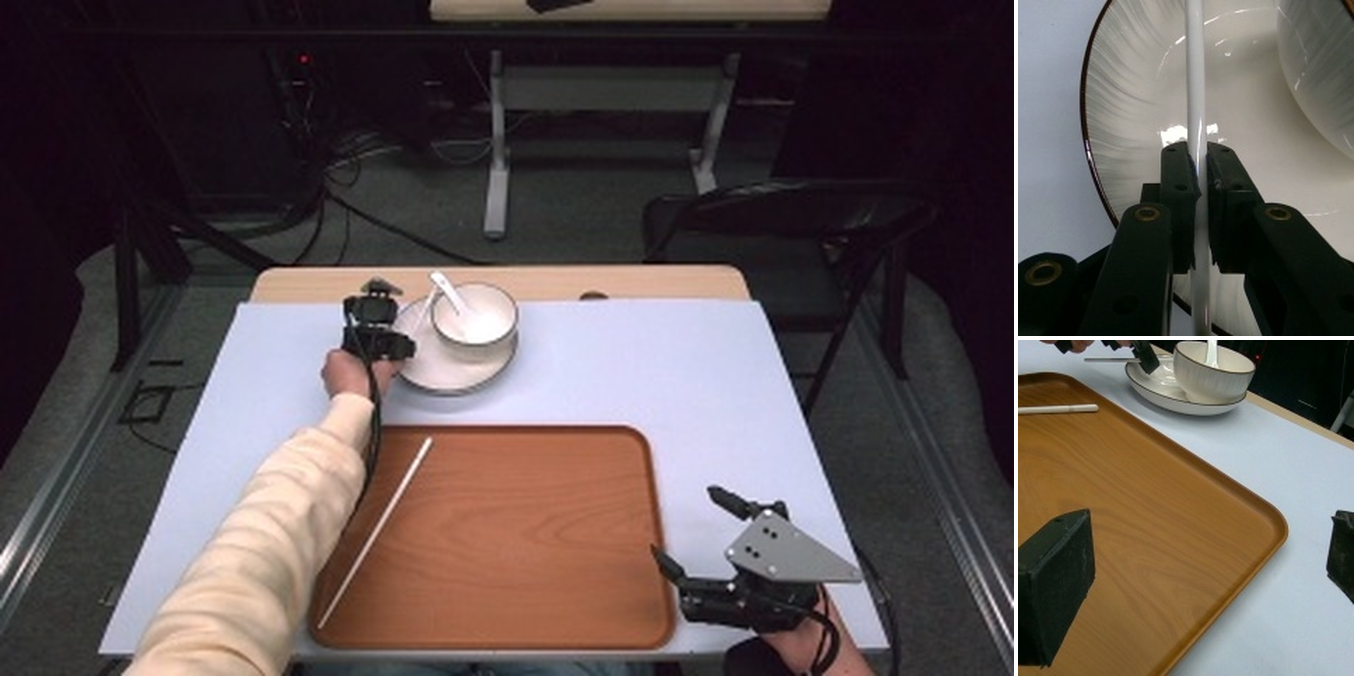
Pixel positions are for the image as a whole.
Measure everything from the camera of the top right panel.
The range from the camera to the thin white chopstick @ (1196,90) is 10.1cm.
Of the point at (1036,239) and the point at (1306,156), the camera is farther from the point at (1306,156).
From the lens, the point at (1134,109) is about 11.9cm away.
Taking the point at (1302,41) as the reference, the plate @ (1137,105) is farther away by 3.0cm.
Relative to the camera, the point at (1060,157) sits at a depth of 12.1cm.
